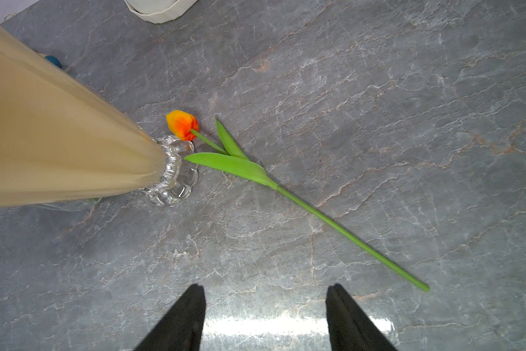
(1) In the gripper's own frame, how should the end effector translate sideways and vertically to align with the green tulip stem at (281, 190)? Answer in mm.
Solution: Right 19 millimeters and down 26 millimeters
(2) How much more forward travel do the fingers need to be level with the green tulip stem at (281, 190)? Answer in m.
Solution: 0.140 meters
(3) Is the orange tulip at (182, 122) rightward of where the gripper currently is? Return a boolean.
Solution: False
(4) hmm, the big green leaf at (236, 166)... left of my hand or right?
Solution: Left
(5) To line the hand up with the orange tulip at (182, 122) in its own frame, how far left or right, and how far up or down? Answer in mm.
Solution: Left 101 millimeters and up 33 millimeters
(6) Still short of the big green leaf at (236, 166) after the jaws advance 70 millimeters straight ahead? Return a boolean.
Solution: True
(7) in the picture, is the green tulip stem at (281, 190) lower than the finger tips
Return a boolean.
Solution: False
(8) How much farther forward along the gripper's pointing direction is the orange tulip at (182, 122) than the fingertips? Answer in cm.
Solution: 19.2 centimeters
